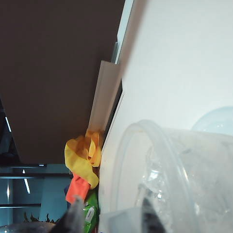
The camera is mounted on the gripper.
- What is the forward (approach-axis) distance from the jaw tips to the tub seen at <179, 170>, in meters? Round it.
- The tub seen at <179, 170> is 0.01 m ahead.
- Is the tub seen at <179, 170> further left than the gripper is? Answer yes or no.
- no
